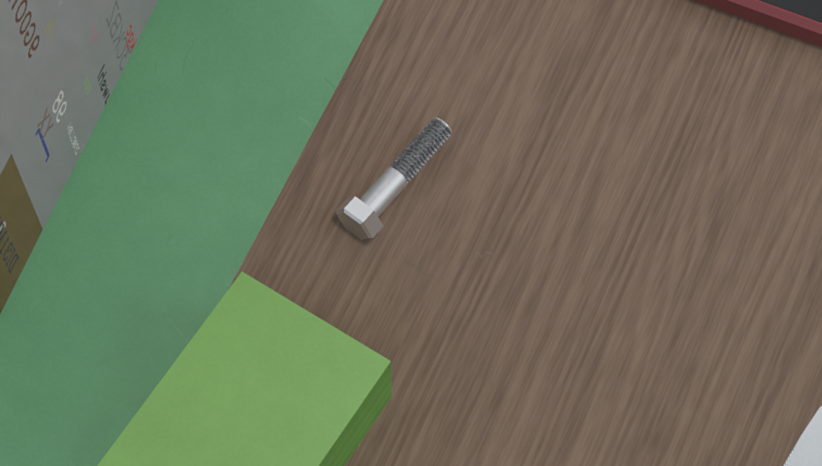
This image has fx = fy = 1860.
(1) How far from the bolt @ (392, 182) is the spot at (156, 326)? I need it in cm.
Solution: 6.2 cm or so.
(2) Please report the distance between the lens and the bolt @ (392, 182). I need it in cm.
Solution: I'd estimate 41.8 cm.
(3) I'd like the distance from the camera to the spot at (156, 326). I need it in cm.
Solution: Roughly 41.2 cm.
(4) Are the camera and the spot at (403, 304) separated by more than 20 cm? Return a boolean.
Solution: true
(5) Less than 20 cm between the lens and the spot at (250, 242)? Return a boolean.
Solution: false
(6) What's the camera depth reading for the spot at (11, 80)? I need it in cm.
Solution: Somewhere near 37.4 cm.
